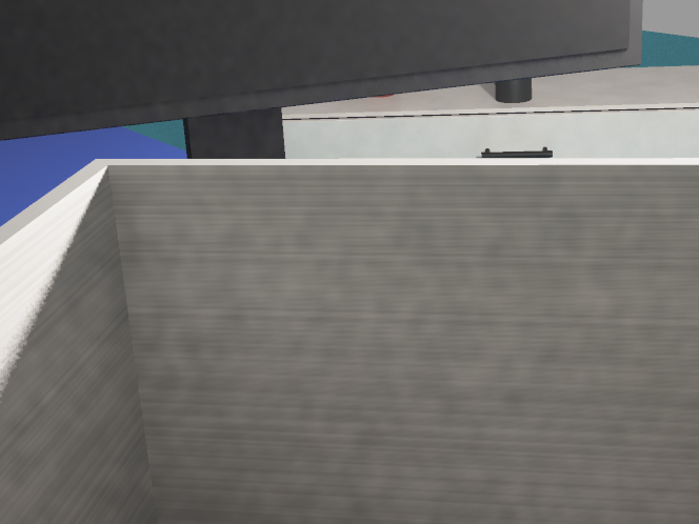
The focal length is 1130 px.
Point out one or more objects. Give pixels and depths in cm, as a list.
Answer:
- monitor [271, 22]: 63.2 cm

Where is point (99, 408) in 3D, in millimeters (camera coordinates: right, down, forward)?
(-95, 56, 435)

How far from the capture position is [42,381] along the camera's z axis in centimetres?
38.8

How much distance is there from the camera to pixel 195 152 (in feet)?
2.152

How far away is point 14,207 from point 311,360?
0.587 metres

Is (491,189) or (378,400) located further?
(378,400)

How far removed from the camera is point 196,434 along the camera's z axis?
18.74 inches

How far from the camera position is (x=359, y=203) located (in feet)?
1.392

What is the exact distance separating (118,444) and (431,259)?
0.477 ft

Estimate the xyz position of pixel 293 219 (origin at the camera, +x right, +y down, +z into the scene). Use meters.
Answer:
(-0.021, -0.016, 0.432)

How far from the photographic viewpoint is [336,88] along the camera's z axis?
2.153 feet

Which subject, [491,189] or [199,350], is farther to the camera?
[199,350]

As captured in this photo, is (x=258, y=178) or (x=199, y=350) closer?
(x=258, y=178)

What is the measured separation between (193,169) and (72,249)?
0.056 metres

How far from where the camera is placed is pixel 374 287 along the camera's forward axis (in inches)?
17.17

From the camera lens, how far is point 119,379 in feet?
1.487

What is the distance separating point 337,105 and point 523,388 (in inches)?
58.06

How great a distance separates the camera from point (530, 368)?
0.436m
